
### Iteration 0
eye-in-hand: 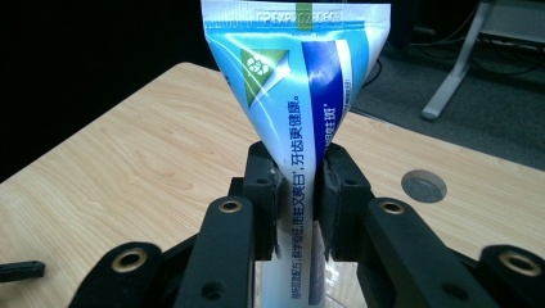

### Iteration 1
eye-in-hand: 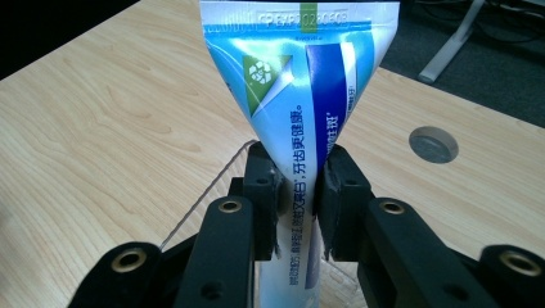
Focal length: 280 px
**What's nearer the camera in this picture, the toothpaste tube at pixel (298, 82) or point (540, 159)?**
toothpaste tube at pixel (298, 82)

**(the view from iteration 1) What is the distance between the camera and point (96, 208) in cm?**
28.3

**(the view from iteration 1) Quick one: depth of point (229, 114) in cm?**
34.2

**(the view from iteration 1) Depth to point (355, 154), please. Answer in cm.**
29.9

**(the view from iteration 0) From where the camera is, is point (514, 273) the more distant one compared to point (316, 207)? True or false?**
false

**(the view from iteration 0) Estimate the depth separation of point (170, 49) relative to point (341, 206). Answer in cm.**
66.0

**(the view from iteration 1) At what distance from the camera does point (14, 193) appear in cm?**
30.1

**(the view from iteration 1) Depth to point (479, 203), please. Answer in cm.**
26.0

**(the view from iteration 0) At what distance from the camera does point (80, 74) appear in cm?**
59.1

